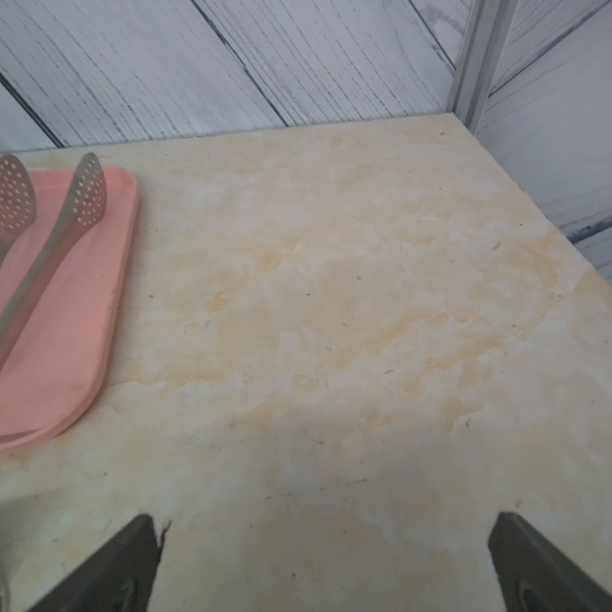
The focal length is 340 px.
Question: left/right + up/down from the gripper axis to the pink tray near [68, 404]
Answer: It's 13.1 cm left and 2.2 cm down.

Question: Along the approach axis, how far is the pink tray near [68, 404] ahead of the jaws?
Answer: 7.3 cm from the fingertips.

